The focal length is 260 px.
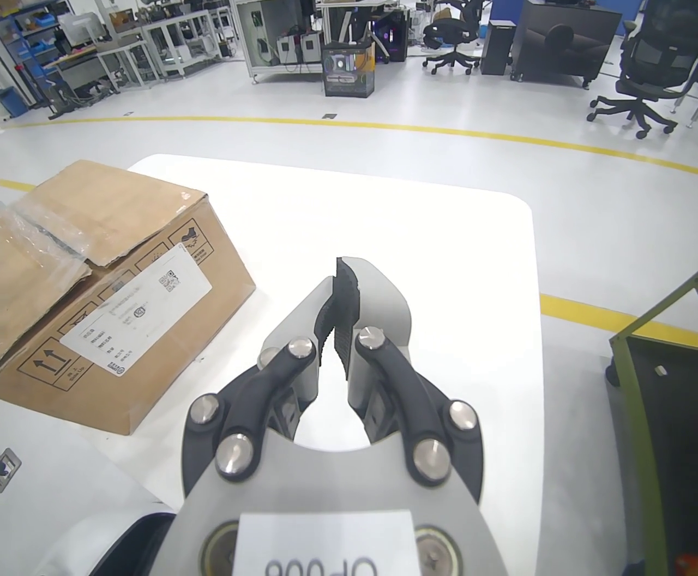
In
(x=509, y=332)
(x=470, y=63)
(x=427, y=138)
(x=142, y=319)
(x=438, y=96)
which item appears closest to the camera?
(x=142, y=319)

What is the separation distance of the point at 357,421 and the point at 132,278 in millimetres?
265

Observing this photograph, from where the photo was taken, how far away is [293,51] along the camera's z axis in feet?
9.06

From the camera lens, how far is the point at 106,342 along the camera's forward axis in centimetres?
23.6

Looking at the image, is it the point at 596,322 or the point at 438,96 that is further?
the point at 438,96

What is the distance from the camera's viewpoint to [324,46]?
7.786ft

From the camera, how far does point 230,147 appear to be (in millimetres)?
2094

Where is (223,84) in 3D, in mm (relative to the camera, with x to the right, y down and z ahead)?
(-1495, -2489, 3275)

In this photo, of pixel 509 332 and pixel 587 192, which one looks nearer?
pixel 509 332

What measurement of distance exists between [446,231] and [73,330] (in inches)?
18.72

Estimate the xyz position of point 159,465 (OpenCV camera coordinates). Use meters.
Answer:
(-0.191, 0.201, 0.265)

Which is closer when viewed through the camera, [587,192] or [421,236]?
[421,236]

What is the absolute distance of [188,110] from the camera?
2.79 m

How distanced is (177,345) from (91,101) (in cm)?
553.6

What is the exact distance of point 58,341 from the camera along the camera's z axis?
0.20 metres

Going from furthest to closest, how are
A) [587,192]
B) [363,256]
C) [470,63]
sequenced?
[470,63] > [587,192] > [363,256]

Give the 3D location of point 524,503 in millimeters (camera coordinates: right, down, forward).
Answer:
(170, 206, 216)

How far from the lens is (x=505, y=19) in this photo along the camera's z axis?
281.3cm

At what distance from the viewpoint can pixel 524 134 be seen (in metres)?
1.84

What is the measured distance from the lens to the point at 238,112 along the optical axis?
2.57 meters

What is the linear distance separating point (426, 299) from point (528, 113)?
2.65 meters

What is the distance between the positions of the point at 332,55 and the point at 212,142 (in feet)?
4.60

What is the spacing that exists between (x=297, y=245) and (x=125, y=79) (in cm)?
566.0
